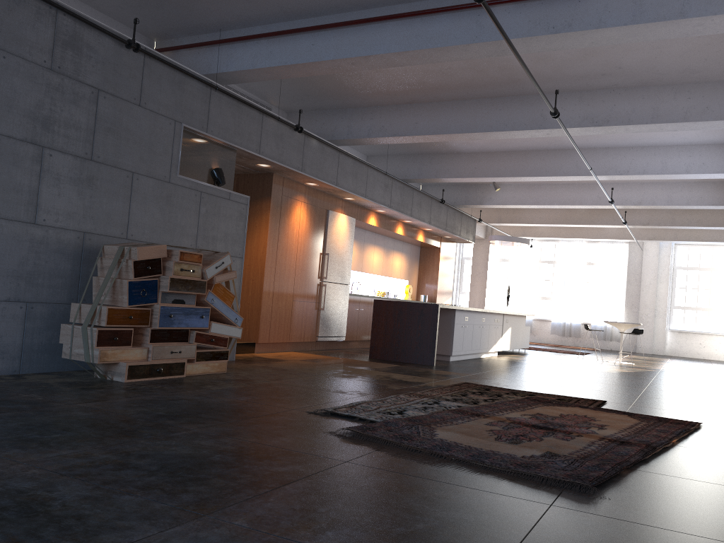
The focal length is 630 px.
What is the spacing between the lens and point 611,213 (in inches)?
649

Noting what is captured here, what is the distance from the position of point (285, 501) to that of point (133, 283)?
3728 millimetres

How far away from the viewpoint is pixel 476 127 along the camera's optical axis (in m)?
9.05

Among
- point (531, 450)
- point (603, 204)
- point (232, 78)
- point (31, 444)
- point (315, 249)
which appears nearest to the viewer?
point (31, 444)

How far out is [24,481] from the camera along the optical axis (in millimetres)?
2633

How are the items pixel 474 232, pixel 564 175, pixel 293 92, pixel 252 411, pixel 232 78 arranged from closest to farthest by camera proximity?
1. pixel 252 411
2. pixel 232 78
3. pixel 293 92
4. pixel 564 175
5. pixel 474 232

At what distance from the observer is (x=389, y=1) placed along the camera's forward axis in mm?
6405

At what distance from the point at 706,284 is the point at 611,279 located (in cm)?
295

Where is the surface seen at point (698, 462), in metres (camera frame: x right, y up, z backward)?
(2.05, -1.17, -4.14)

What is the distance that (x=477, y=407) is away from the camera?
18.3ft

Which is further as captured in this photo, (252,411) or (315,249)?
(315,249)

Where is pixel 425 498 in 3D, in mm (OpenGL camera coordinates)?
(169, -976, -2869)

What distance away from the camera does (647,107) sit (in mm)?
8060

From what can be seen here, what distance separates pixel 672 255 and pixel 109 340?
19.7 m

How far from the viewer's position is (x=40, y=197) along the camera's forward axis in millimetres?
5591

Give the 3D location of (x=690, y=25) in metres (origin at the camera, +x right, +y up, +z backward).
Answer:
(2.58, 2.22, -5.36)

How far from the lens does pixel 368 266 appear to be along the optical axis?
531 inches

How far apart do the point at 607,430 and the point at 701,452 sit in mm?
663

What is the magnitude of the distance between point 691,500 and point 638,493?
0.26m

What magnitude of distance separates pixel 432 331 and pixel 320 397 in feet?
14.3

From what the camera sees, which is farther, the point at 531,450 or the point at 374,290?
the point at 374,290

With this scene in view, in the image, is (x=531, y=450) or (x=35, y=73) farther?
(x=35, y=73)

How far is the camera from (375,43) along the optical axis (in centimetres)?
654
